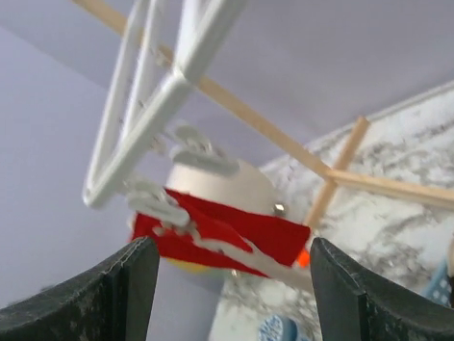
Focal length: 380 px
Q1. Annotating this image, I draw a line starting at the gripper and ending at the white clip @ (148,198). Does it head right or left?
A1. left

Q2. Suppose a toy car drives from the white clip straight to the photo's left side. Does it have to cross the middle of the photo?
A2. no

